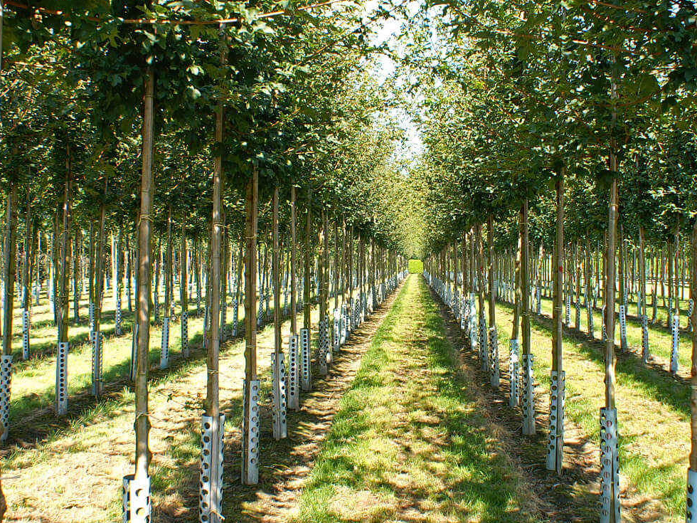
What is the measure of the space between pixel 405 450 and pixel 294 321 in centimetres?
498

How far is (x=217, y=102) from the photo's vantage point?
5.35 metres

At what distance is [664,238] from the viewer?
19.7 meters

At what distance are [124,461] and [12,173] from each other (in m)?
6.00

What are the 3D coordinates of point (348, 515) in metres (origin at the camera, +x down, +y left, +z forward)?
(2.55, -0.02, 6.08)

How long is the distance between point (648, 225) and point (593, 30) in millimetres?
12823

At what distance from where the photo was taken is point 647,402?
33.3 ft

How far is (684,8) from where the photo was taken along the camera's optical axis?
3962 mm

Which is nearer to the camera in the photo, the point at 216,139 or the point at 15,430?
the point at 216,139

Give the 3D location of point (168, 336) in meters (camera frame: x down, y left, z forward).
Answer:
(1.78, 4.26, 14.50)

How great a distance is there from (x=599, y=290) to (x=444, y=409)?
3606cm

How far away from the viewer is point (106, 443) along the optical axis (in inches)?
336

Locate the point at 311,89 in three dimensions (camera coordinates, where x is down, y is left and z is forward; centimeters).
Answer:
(-223, 46, 758)

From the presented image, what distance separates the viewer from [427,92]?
833 centimetres

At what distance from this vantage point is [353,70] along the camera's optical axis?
9.99 m

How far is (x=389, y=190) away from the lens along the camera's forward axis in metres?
27.5

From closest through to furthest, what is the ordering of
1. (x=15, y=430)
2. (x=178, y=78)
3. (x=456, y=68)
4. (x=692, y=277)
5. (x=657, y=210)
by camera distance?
(x=692, y=277), (x=178, y=78), (x=456, y=68), (x=15, y=430), (x=657, y=210)

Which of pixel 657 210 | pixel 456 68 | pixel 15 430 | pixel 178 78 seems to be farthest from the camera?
pixel 657 210

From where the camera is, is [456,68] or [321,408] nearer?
[456,68]

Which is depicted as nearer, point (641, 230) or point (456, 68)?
point (456, 68)

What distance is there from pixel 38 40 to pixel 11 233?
10.5 metres

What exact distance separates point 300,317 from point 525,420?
1842cm

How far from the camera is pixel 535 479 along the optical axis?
7.01m
